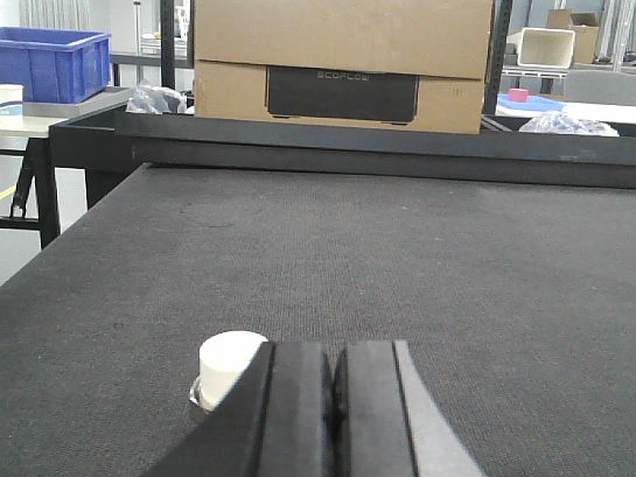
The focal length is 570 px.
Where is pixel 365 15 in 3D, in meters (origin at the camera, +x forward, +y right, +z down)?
(0.836, 0.070, -0.328)

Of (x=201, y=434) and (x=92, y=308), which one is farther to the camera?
(x=92, y=308)

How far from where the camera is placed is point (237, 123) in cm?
85.6

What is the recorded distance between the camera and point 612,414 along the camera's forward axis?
37.2cm

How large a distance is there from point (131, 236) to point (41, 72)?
0.848 meters

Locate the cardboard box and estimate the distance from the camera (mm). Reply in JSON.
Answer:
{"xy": [339, 30], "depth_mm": 839}

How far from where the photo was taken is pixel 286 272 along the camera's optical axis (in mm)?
554

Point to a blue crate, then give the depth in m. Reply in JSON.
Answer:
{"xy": [36, 58], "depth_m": 1.264}

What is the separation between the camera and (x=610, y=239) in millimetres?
692

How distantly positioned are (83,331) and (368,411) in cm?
39.2

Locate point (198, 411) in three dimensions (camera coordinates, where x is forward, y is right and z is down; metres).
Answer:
(0.336, -0.068, 0.099)

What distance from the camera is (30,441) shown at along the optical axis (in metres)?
0.320

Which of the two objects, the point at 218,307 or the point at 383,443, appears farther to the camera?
the point at 218,307

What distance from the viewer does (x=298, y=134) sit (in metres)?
0.864

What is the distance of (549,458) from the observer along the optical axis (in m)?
0.331

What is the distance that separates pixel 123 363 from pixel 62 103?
42.16 inches

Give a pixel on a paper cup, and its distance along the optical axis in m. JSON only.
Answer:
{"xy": [8, 97], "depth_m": 1.234}

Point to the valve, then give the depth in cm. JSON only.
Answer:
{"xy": [232, 363], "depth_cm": 31.2}

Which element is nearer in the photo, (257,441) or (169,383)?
(257,441)

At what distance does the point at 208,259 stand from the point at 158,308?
110 mm

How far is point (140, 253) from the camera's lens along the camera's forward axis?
579 millimetres
